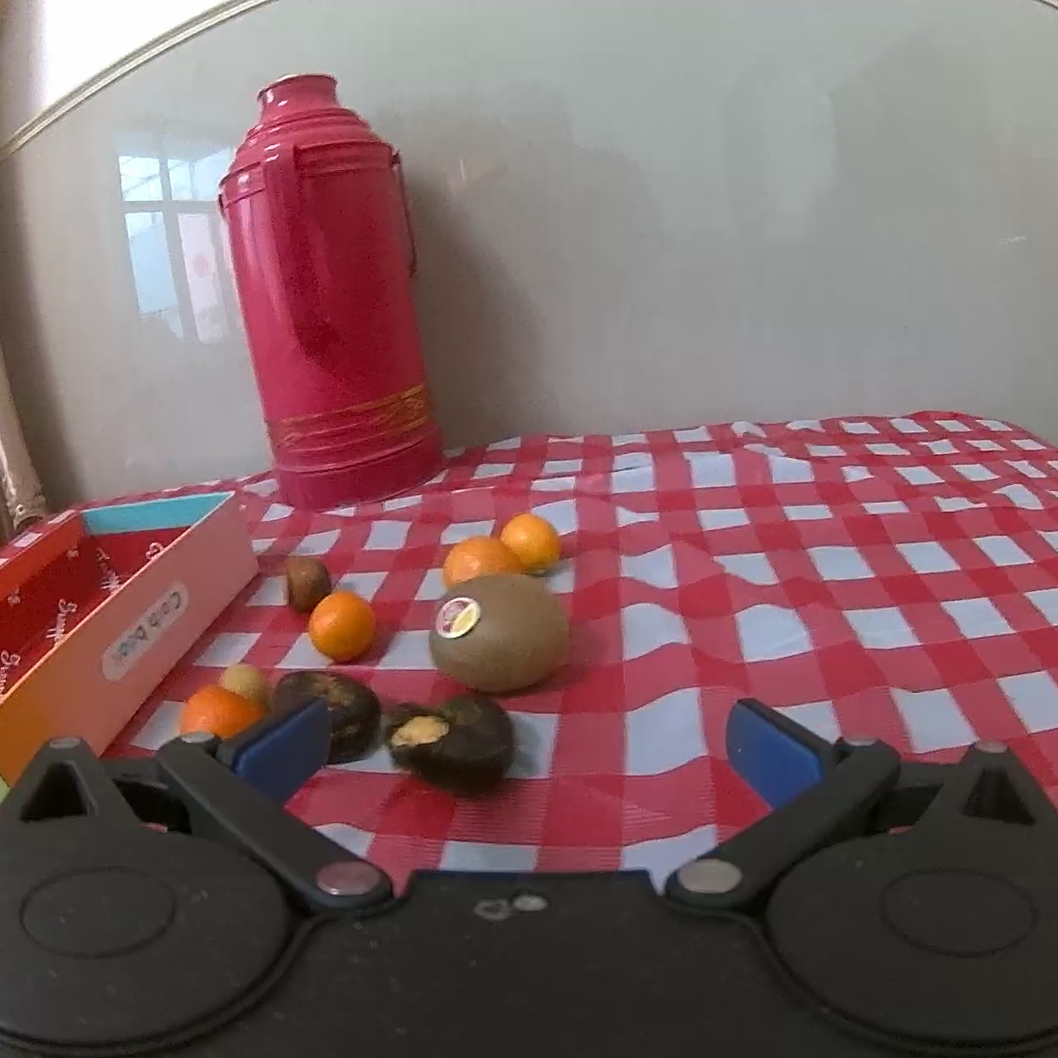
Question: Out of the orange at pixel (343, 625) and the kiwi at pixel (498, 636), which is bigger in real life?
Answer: The kiwi

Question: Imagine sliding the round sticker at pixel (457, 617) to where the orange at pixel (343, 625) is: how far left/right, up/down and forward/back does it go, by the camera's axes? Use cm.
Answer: Left 5.7 cm, down 0.8 cm and forward 3.6 cm

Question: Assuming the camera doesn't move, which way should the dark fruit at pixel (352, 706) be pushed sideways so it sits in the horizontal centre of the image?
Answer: Right

